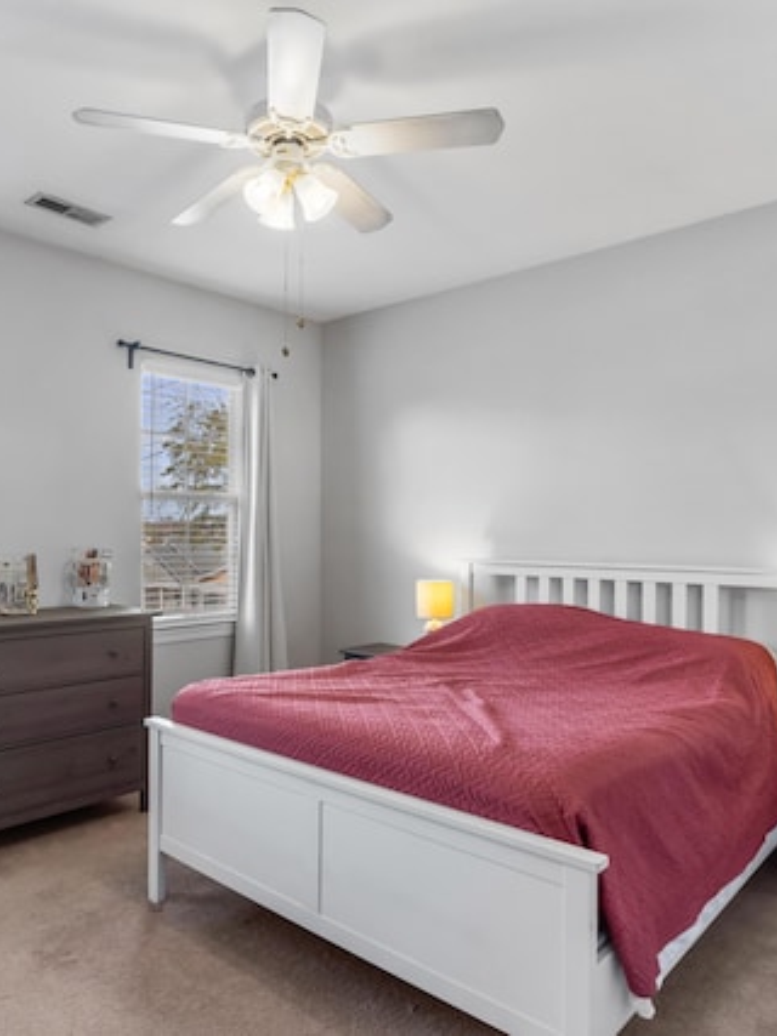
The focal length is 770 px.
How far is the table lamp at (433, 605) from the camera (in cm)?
424.6
